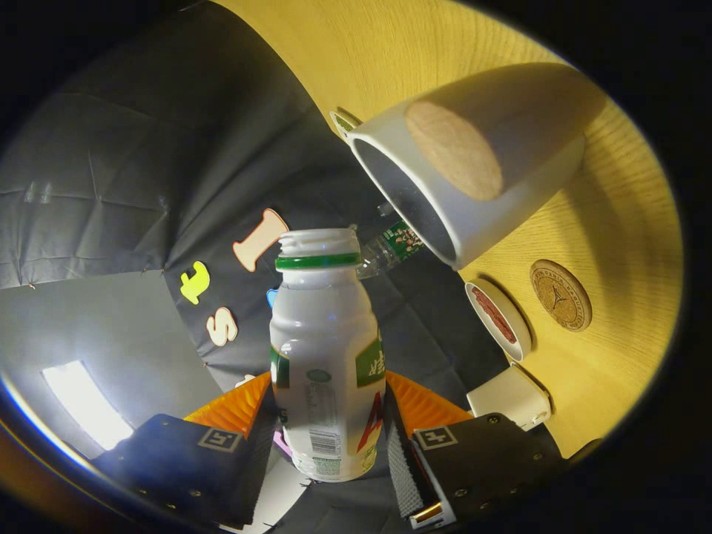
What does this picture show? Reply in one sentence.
A two-fingered gripper holds a white plastic bottle with a green ring at its neck, above a dark cloth with various objects around it.
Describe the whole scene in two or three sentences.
A wide-angle view looks past a gripper with orange and black parts that is holding an uncapped white bottle. Behind it, colourful letter shapes and a clear plastic bottle with a green label lie on or near a dark cloth. To the right, a large white container, a round patterned disc and a small oval dish with something reddish in it are on a light wood-grain surface.
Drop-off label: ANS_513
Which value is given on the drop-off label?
The drop-off label gives ANS_513.
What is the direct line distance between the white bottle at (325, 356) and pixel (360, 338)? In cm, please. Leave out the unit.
1.6
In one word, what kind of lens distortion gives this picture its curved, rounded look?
Fisheye
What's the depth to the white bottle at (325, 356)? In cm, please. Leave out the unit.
8.8
